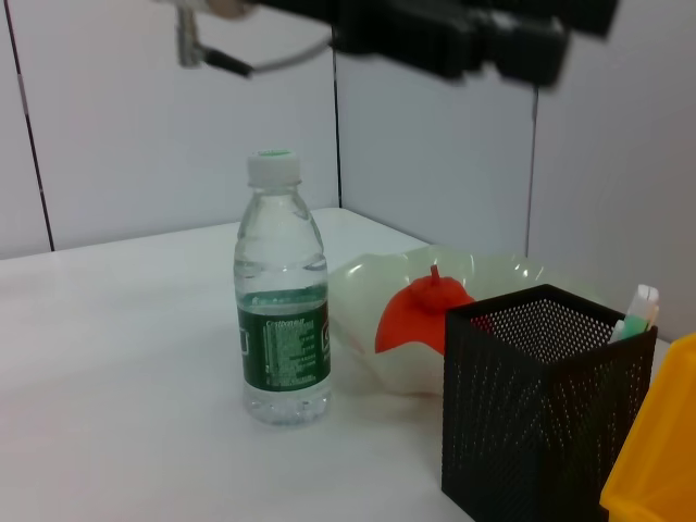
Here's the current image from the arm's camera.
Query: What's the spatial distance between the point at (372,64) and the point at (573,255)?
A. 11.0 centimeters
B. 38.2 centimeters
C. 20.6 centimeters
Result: B.
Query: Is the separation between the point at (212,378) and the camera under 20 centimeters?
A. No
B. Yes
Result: A.
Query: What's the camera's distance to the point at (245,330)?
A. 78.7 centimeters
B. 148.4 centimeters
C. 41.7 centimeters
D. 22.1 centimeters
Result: C.
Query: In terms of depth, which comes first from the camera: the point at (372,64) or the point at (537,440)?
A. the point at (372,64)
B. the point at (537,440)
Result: B.
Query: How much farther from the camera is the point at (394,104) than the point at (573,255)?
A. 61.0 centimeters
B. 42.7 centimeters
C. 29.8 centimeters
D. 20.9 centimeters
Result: D.
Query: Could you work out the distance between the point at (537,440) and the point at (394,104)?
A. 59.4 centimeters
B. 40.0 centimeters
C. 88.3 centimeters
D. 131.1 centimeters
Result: A.
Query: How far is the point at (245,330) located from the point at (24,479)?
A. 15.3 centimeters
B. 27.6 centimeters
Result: A.
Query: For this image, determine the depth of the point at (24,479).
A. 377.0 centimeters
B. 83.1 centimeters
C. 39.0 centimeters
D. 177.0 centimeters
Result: C.
